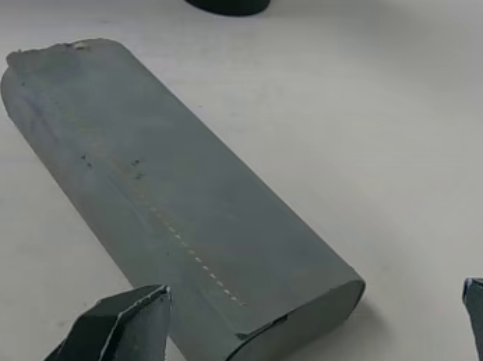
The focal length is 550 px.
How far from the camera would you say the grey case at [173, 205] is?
The grey case at [173, 205] sits about 6.2 inches away.
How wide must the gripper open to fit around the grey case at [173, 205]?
I'd put it at 1.9 inches.
